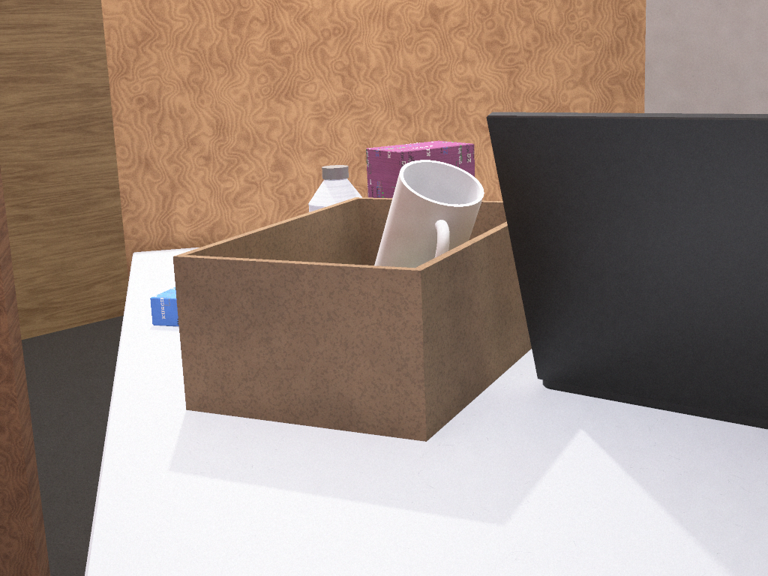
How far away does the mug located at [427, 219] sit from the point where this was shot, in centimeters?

86.9 cm

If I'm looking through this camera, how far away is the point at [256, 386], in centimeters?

78.1 cm

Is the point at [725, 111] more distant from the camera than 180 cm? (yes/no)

yes

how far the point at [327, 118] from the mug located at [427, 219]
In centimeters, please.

66.0 cm

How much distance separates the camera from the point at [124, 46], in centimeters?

141.9 cm

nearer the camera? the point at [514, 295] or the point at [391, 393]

the point at [391, 393]

